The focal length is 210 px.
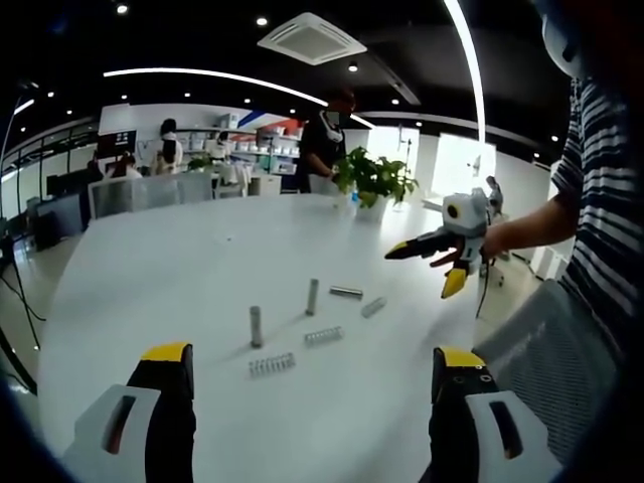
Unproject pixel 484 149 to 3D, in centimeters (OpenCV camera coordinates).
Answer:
(372.3, -224.8, 331.1)

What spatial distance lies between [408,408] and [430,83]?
463.2 cm

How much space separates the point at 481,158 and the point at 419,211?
3843mm

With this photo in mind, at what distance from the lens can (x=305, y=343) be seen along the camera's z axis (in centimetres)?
25.0

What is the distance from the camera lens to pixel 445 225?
328 millimetres

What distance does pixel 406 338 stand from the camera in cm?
27.1

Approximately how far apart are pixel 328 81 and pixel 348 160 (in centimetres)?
411.2

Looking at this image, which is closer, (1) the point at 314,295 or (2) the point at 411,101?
(1) the point at 314,295

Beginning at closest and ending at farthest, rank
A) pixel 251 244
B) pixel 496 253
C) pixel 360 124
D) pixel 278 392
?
pixel 278 392 → pixel 496 253 → pixel 251 244 → pixel 360 124

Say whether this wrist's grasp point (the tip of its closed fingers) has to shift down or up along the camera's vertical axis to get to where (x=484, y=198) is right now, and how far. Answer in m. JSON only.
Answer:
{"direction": "up", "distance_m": 0.138}

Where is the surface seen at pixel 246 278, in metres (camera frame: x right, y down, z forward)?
(-0.134, 0.053, 0.374)

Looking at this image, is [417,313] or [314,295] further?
[417,313]

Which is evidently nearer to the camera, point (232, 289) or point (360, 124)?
point (232, 289)

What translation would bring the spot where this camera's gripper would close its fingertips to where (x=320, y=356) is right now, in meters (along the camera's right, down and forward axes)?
(-0.002, 0.070, 0.117)

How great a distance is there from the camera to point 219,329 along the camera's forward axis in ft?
0.805

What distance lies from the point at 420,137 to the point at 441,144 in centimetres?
58.9

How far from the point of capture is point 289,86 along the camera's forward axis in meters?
3.769

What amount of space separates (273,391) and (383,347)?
0.153 metres

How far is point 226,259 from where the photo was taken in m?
0.433

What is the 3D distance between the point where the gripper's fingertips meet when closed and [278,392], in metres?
0.116

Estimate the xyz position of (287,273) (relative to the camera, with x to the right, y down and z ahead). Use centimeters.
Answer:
(-6.2, 4.7, 41.4)

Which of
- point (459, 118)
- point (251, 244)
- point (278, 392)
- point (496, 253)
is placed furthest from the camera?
point (459, 118)

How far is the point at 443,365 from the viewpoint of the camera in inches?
3.03

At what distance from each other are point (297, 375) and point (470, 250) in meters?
0.290

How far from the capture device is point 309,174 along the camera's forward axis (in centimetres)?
151.7

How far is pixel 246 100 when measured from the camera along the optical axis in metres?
4.023

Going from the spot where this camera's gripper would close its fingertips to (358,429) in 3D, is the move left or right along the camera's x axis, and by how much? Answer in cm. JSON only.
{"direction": "right", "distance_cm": 3.4}
